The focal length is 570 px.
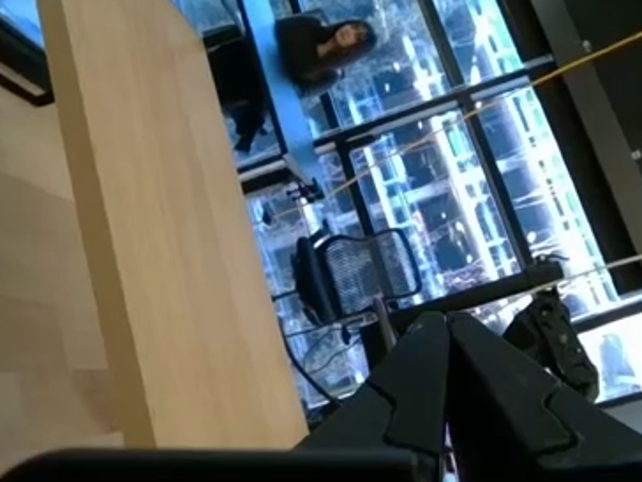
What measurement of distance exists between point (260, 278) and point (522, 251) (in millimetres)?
3066

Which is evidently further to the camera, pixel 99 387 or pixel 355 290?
pixel 355 290

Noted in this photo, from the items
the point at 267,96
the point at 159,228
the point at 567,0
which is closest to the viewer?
the point at 159,228

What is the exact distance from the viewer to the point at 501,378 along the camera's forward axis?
0.074 metres

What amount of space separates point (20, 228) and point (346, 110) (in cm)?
327.6

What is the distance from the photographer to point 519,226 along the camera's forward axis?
10.610 feet

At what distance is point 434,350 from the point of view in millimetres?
84

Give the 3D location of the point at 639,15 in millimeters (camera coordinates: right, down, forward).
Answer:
(1826, -1299, 3065)

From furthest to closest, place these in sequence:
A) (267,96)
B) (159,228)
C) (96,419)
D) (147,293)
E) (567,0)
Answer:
(567,0), (267,96), (96,419), (159,228), (147,293)

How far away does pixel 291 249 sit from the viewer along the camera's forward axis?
11.345 ft

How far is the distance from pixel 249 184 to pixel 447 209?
143.5 centimetres

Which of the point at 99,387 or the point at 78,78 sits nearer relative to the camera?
the point at 78,78

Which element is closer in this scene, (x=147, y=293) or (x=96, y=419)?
(x=147, y=293)

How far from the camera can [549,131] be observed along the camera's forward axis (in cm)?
322.2

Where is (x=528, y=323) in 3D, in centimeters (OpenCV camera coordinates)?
(26.6, 10.7, 70.8)

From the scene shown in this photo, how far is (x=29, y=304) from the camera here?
0.409 meters

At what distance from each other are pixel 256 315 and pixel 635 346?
11.111 feet

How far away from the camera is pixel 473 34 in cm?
339.3

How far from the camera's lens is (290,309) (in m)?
3.406

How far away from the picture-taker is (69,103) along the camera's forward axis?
24.3cm

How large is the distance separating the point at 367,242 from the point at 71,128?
325.0 cm

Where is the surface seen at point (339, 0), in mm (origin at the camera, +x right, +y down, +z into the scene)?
(126, -1532, 3641)

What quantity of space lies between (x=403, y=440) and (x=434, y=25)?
3.743 m
